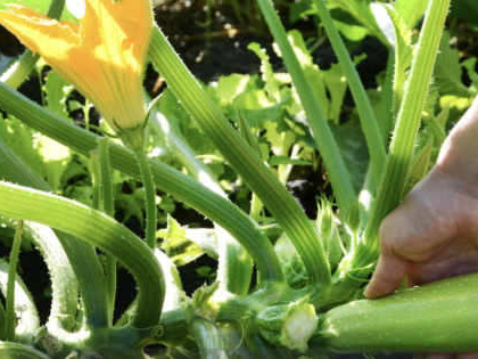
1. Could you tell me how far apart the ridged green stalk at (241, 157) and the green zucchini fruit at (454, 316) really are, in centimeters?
A string stretched from the ridged green stalk at (241, 157) to the green zucchini fruit at (454, 316) would measure 20.5 cm.
